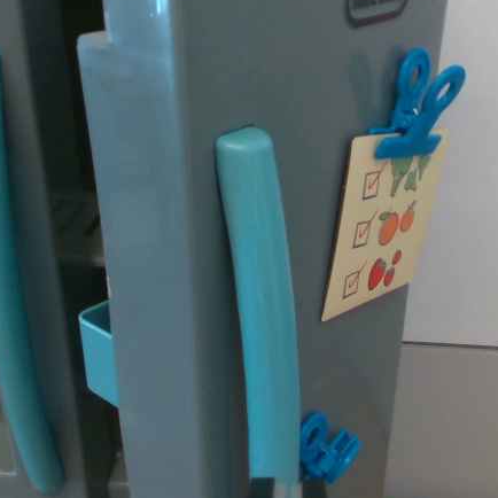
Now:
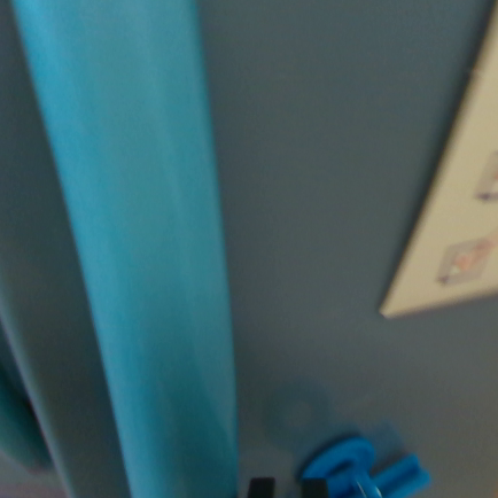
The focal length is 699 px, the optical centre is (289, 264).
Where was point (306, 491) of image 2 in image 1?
on the gripper
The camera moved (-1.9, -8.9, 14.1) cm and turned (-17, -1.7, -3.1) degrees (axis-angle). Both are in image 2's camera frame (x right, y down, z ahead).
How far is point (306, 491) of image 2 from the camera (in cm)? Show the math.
In image 1: it moves with the camera, so can't triangulate
Estimated depth ≈ 13.9 cm
